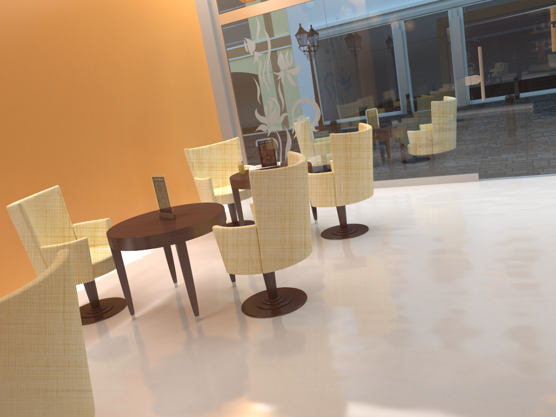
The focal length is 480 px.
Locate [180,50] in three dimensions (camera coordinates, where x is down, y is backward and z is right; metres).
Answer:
(-2.11, -6.42, -1.30)

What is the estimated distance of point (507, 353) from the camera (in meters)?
2.37

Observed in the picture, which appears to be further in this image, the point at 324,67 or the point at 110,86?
the point at 324,67

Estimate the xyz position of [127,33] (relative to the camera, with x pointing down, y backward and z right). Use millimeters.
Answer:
(-2019, -5570, -1743)

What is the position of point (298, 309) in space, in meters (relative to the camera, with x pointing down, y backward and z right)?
(0.69, -3.26, 0.14)

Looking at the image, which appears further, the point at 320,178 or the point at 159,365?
the point at 320,178

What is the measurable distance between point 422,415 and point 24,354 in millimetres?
1569

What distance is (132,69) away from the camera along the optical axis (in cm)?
562

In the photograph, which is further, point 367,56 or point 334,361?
point 367,56

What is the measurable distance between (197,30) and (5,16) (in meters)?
2.93

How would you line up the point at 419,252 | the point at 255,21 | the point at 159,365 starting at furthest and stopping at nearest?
the point at 255,21
the point at 419,252
the point at 159,365

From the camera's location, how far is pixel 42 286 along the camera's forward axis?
1.51 m

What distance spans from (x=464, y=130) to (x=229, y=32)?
343cm

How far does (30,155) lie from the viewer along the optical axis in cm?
441

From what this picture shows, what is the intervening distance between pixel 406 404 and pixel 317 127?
485 centimetres

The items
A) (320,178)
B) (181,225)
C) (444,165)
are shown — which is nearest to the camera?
(181,225)

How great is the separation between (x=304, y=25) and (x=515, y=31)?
8.17ft

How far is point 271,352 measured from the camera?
109 inches

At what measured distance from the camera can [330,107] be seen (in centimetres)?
640

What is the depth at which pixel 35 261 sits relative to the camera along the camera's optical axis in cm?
348

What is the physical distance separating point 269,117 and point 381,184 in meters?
1.85

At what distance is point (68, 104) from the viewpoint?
481cm

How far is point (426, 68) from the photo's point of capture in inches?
226
